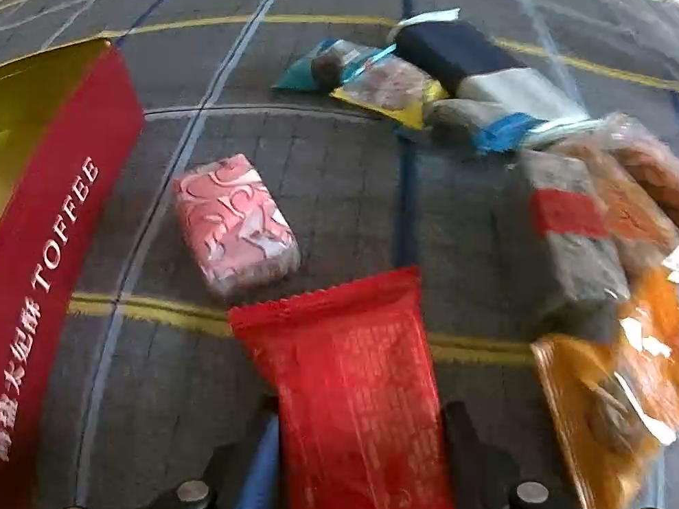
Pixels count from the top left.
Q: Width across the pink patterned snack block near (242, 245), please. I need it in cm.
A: 3.1
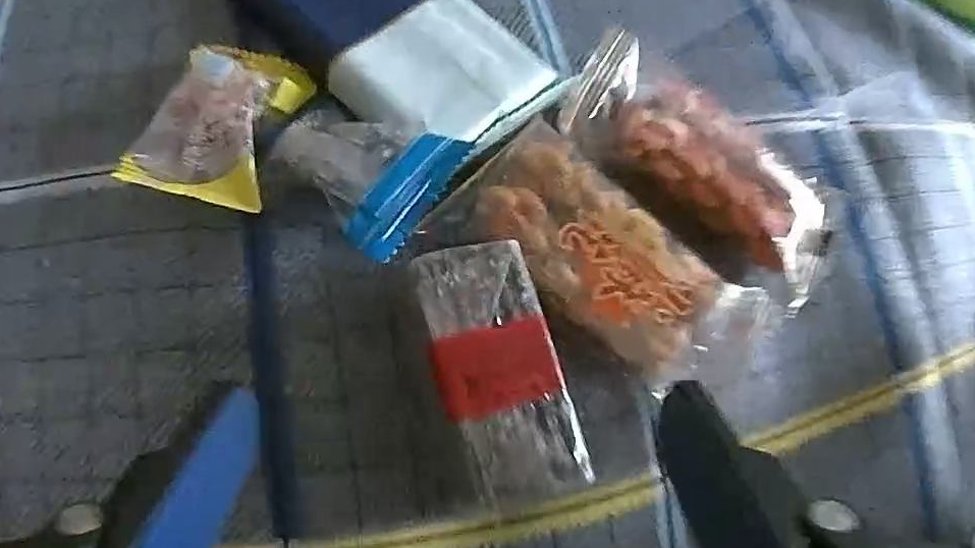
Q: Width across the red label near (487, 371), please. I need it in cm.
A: 1.8
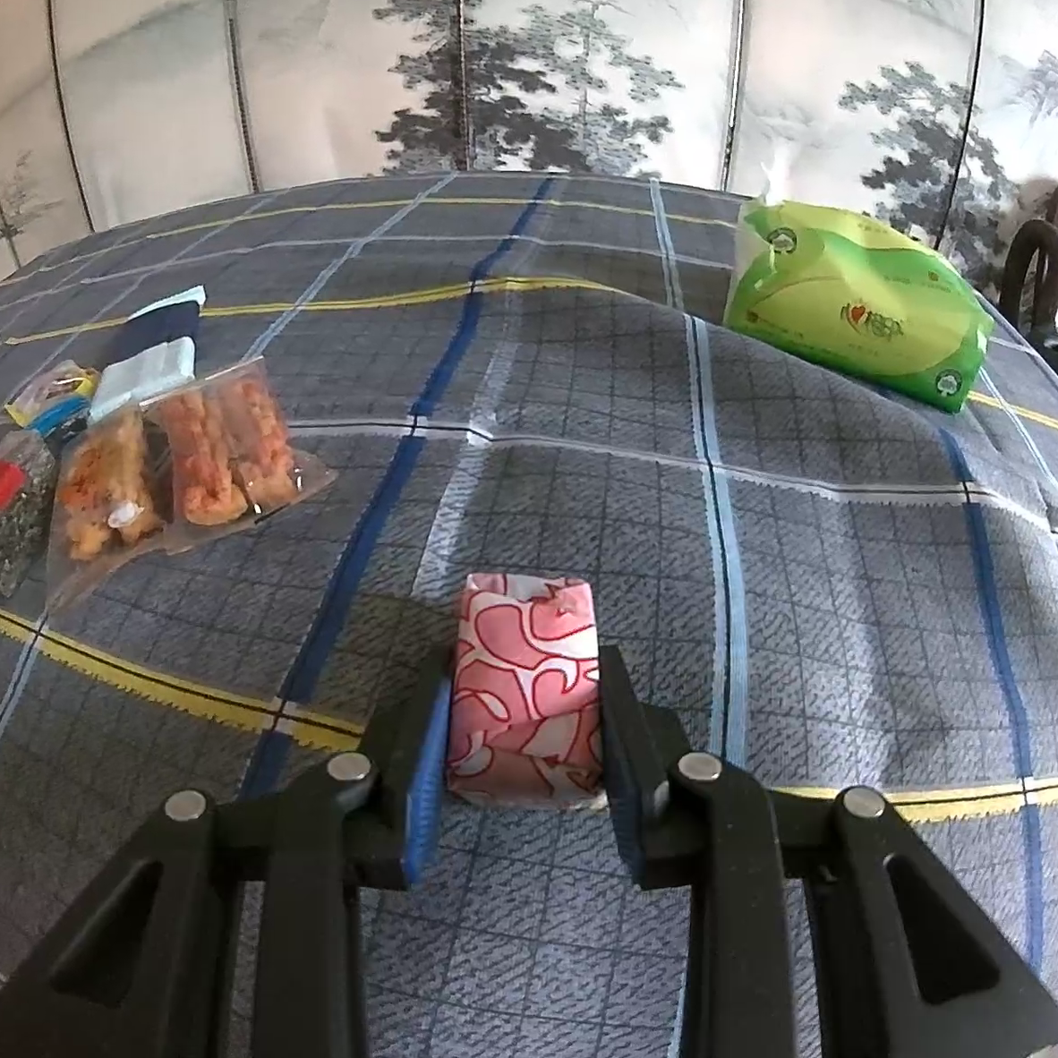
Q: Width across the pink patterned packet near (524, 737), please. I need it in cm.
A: 2.8
